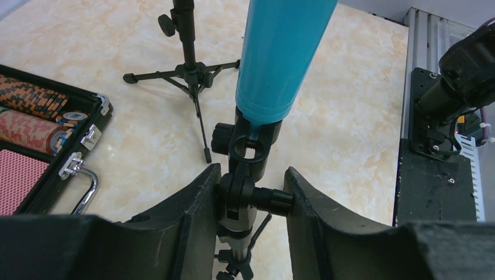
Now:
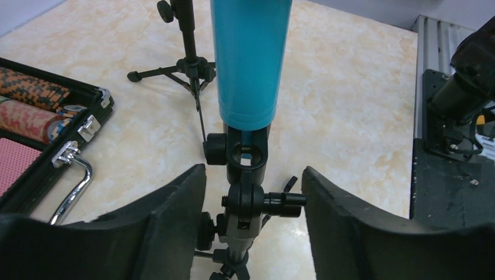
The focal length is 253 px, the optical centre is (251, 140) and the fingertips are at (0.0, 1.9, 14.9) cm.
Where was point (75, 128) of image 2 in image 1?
[78, 139]
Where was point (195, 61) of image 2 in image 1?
[195, 68]
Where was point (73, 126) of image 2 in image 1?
[76, 137]
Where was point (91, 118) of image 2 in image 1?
[93, 127]
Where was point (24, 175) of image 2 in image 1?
[35, 188]
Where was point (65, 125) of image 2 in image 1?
[67, 136]
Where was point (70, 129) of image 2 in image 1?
[73, 140]
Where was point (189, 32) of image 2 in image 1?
[189, 43]
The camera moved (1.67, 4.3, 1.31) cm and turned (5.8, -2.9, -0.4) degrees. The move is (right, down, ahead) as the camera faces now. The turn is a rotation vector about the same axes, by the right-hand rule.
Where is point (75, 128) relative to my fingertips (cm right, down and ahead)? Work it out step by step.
Match in image 1: (78, 139)
Lens distortion: small
Without the rotation = (78, 139) rotated by (-5.8, 2.9, 0.4) degrees = (95, 163)
Disparity in y = 163 - 128 = 35 px
Pixels from centre = 163 - 140 = 23 px
Depth = (focal length * move down - pixels from centre * move ahead) / disparity = (253 * 4.3 - 23 * 1.31) / 35 = (1087.9 - 30.13) / 35 = 1057.77 / 35 = 30.2 cm
Right of the camera ~ -21.3 cm
Down from the camera ~ -1.4 cm
Offset = (right, down, depth) - fingertips = (-21.3, -1.4, 30.2) - (0.0, 1.9, 14.9) = (-21.3, -3.3, 15.3) cm
Between the fingers? no
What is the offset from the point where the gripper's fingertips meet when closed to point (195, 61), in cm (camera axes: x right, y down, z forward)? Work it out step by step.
Match in image 1: (195, 68)
Lens distortion: small
Without the rotation = (195, 68) rotated by (-5.8, 2.9, 0.4) degrees = (210, 95)
Disparity in y = 95 - 61 = 34 px
Pixels from centre = 95 - 140 = -45 px
Depth = (focal length * move down - pixels from centre * move ahead) / disparity = (253 * 4.3 - (-45) * 1.31) / 34 = (1087.9 - (-58.95)) / 34 = 1146.85 / 34 = 33.7 cm
Right of the camera = (x - centre x) * depth / focal length = (195 - 251) * 33.7 / 253 = -7.5 cm
Down from the camera = (y - centre y) * depth / focal length = (61 - 140) * 33.7 / 253 = -10.5 cm
Offset = (right, down, depth) - fingertips = (-7.5, -10.5, 33.7) - (0.0, 1.9, 14.9) = (-7.5, -12.4, 18.8) cm
Between the fingers? no
